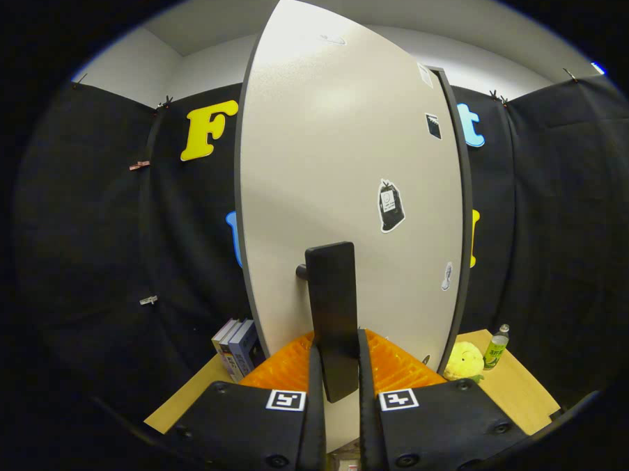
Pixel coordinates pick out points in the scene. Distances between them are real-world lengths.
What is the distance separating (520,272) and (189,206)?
148.4 centimetres

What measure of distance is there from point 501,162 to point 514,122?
30.5 cm

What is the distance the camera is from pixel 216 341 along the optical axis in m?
0.513

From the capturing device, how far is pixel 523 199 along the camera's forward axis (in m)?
0.700

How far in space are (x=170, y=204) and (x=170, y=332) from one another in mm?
690

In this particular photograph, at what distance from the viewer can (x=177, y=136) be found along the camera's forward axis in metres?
0.779

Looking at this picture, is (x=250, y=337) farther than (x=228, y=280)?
No

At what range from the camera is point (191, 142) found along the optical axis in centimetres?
78.0

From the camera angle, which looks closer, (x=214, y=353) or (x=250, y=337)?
(x=250, y=337)

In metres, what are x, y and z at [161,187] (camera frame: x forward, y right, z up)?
(0.806, -0.667, 0.235)

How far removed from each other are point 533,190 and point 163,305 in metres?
1.787

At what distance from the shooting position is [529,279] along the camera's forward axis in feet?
2.157

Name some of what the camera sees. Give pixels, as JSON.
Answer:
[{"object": "black door handle", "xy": [331, 314]}]

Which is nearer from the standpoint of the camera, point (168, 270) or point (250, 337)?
point (250, 337)

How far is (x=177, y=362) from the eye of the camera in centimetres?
82.6

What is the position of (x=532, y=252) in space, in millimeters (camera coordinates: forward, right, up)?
(657, 947, -82)

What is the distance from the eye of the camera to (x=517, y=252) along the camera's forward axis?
74.7 centimetres

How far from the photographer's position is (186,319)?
867 millimetres
